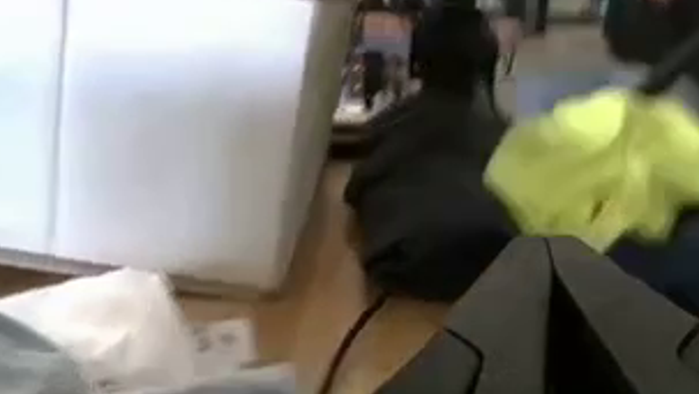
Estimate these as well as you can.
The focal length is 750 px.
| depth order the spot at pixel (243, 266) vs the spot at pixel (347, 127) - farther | The spot at pixel (347, 127). |
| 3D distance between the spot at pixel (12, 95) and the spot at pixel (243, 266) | 17.0 centimeters. |
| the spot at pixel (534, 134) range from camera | 57.5 centimeters. |
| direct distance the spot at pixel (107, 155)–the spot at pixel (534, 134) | 30.4 centimeters. |
